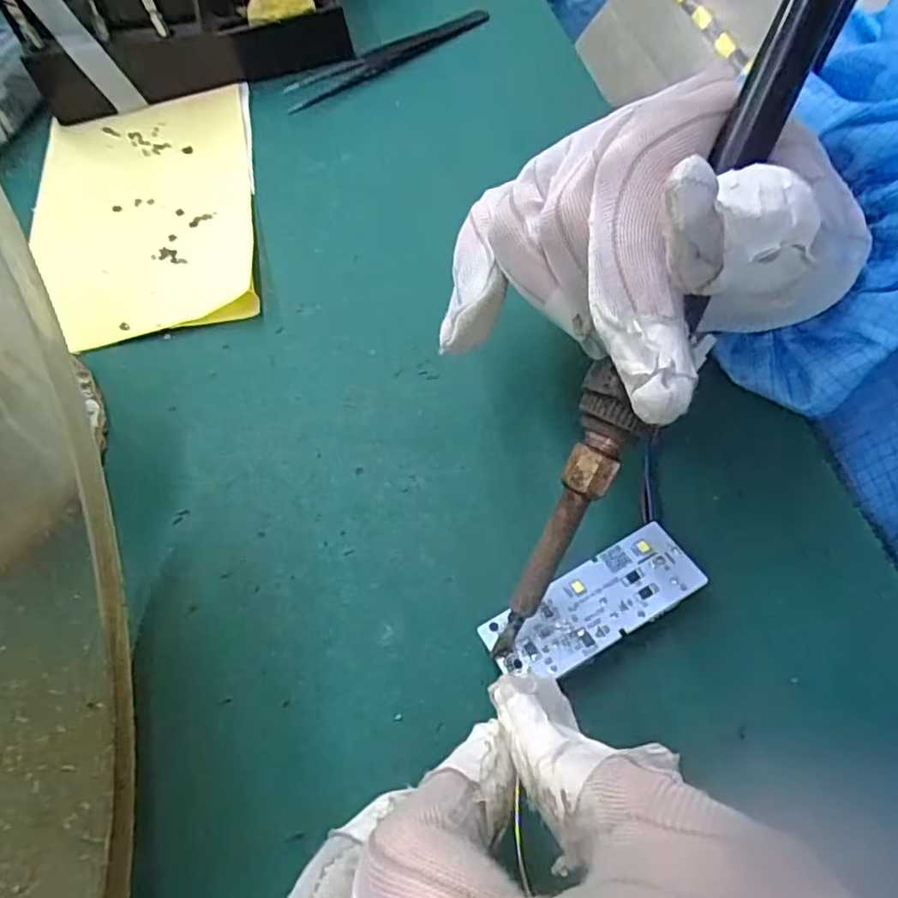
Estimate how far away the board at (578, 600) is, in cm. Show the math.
Opposite edges: (497, 666), (684, 551)
True size parallel to the image plane ≈ 6.4 cm
Apparent size = √((684 - 497)² + (666 - 551)²) = 220 px
Focal length ≈ 650 px
Distance from the camera = focal length × true size / apparent size = 650 × 6.4 / 220 = 18.9 cm
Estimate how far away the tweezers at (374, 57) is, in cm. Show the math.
Opposite edges: (286, 93), (481, 10)
True size parallel to the image plane ≈ 11.5 cm
Apparent size = √((481 - 286)² + (93 - 10)²) = 212 px
Distance from the camera = focal length × true size / apparent size = 650 × 11.5 / 212 = 35.3 cm
